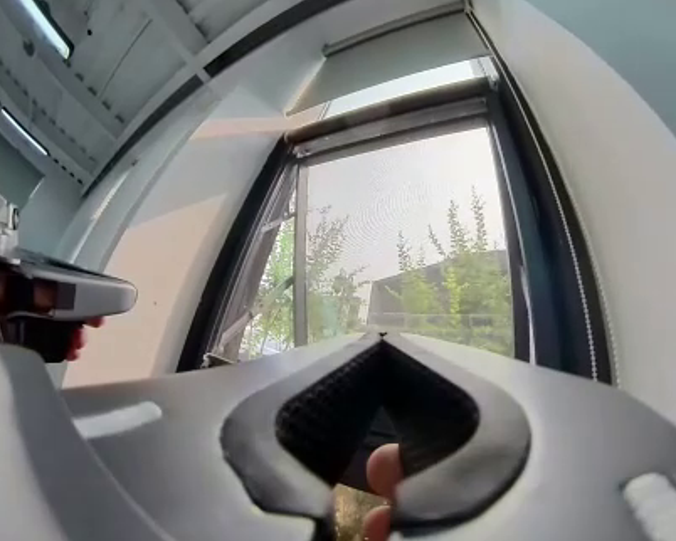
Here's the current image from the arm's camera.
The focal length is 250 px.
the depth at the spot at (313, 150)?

It's 82.0 centimeters away.

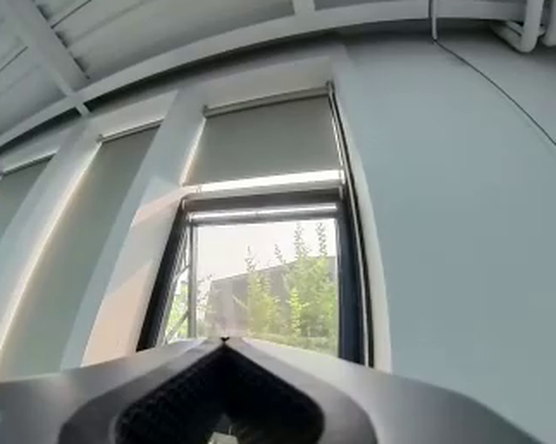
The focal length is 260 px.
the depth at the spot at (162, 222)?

It's 100.2 centimeters away.

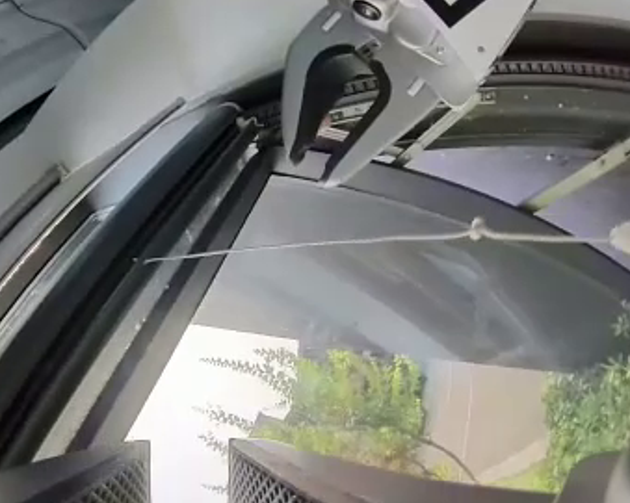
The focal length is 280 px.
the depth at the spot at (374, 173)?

It's 45.8 centimeters away.

